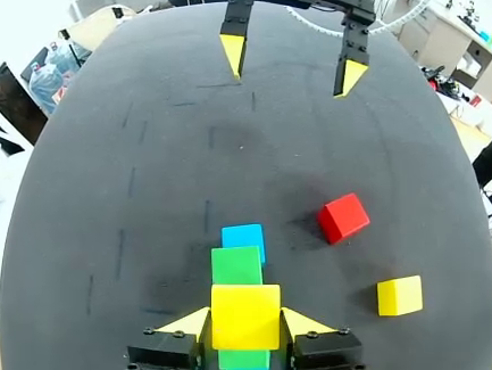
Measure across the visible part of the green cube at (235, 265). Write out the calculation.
Actual size ~ 2.9 cm
Edge pixels: (211, 265), (260, 265)
Apparent size = 260 - 211 = 49 px
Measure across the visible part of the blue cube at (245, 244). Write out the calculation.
Actual size ~ 3.1 cm
Edge pixels: (222, 244), (264, 244)
Apparent size = 264 - 222 = 42 px
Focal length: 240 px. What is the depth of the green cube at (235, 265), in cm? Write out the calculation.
Depth = focal length * actual size / apparent size = 240 * 2.9 / 49 = 14.2 cm
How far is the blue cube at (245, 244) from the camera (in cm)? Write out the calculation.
Depth = focal length * actual size / apparent size = 240 * 3.1 / 42 = 17.7 cm
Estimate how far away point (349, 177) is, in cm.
22.8
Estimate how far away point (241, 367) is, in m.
0.121
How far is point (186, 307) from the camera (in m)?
0.189
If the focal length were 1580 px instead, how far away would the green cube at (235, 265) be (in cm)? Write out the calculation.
Depth = focal length * actual size / apparent size = 1580 * 2.9 / 49 = 93.5 cm
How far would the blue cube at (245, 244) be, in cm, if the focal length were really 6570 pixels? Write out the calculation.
Depth = focal length * actual size / apparent size = 6570 * 3.1 / 42 = 484.9 cm
